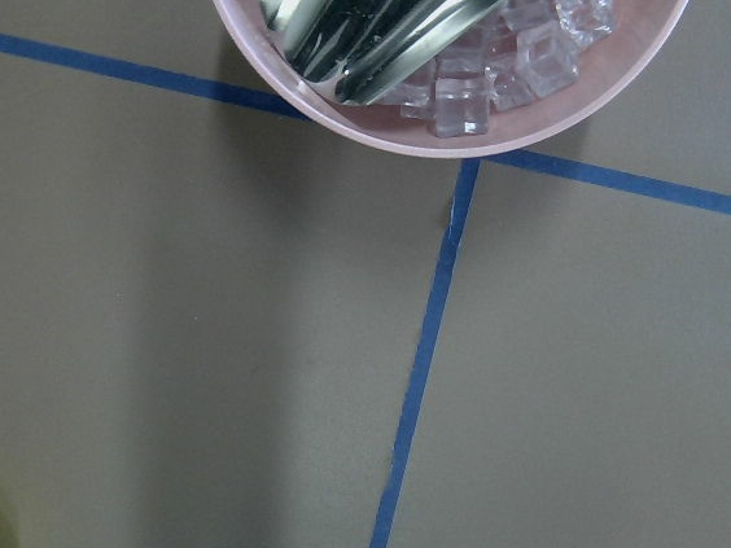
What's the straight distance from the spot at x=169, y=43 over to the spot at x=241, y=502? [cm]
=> 26.8
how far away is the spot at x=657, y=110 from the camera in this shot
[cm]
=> 32.9
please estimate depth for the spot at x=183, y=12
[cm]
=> 32.3
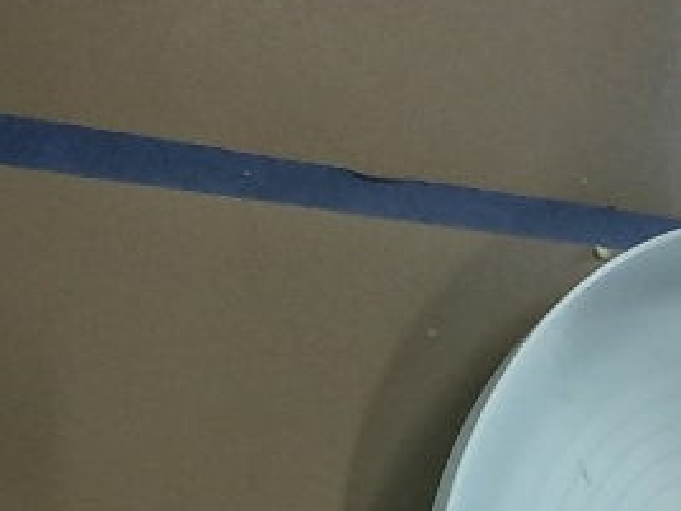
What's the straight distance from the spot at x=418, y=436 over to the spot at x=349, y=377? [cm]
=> 2.2
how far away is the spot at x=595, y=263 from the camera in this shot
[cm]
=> 29.4
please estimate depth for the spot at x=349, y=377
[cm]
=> 26.1
